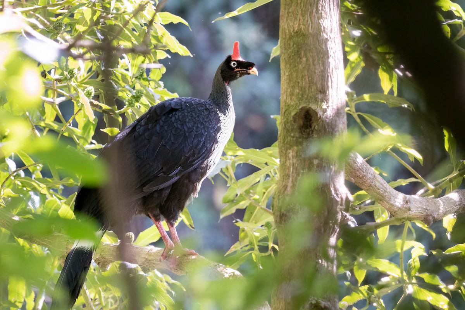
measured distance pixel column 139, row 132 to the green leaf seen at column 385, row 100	0.82 m
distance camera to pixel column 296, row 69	1.46 m
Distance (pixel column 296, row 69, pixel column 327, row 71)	0.07 m
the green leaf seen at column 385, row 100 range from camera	1.70 m
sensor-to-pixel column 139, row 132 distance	2.12 m
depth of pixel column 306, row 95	1.46 m
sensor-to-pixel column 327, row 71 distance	1.46 m
